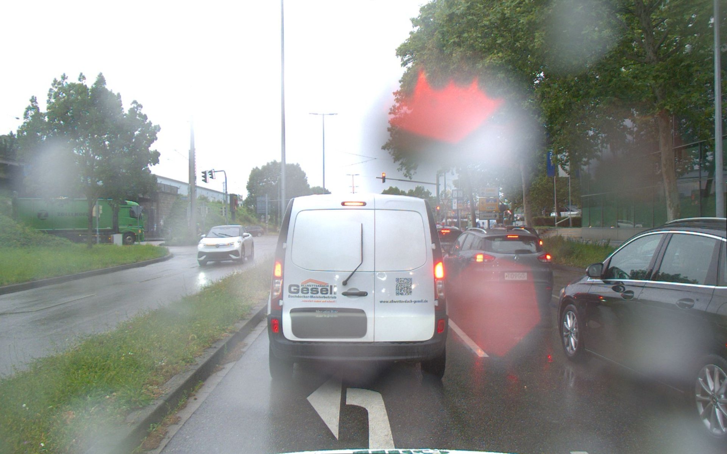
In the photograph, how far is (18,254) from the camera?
26345 millimetres

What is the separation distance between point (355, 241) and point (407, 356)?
3.56 ft

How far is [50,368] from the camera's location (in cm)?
609

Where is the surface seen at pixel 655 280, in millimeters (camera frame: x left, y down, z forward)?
(-2550, 488, 5445)

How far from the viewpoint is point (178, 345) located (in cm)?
614

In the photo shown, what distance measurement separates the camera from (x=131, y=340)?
6775mm

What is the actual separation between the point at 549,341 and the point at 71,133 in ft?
88.1

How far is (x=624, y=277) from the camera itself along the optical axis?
613 cm

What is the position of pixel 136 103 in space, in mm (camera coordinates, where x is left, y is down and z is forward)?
(12120, -5913, 31744)

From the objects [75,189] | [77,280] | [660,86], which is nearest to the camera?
[660,86]

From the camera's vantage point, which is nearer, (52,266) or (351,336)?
(351,336)

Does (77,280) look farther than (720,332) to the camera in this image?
Yes

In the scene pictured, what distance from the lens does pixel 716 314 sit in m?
4.41

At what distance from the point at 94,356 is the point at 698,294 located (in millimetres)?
5343

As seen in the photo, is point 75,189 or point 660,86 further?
point 75,189

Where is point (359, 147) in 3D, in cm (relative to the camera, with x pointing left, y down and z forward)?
(9, -66, 561)

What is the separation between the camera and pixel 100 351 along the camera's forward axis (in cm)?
665

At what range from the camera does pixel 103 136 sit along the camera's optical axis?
31.3 m

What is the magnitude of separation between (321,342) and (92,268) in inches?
779

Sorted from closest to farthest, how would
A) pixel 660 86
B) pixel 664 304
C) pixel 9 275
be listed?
1. pixel 664 304
2. pixel 660 86
3. pixel 9 275

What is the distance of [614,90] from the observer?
63.4ft

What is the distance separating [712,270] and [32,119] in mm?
33361

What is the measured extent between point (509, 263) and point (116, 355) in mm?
7477
